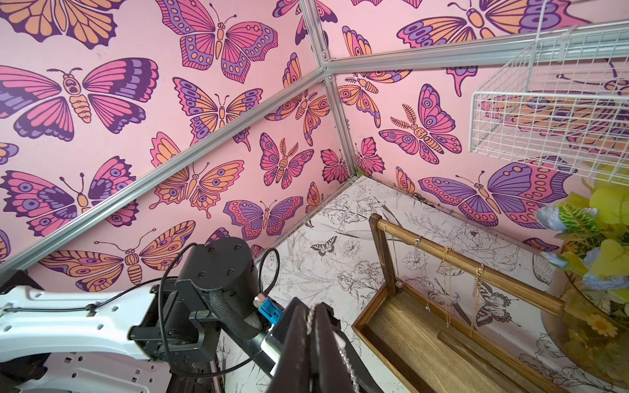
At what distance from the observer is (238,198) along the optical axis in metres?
0.73

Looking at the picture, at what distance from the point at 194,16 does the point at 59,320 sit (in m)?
0.59

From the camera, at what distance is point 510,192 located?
1.594ft

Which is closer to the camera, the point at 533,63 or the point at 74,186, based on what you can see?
the point at 533,63

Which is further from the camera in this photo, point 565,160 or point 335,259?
point 335,259

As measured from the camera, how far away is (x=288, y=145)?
76.0 cm

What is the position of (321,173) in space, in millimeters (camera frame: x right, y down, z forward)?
(52, -71, 878)

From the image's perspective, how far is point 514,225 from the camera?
20.40 inches

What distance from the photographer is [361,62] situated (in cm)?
56.9

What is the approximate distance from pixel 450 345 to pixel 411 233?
0.846 feet

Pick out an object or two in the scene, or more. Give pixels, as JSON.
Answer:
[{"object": "silver beaded necklace", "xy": [344, 356]}]

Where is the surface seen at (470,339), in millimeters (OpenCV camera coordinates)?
(308, 260, 419)

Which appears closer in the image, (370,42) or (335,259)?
(370,42)

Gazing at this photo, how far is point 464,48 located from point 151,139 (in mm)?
694

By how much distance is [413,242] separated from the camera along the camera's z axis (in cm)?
33.4

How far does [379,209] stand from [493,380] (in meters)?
0.44

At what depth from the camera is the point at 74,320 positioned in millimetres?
242

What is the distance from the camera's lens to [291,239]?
2.553 ft
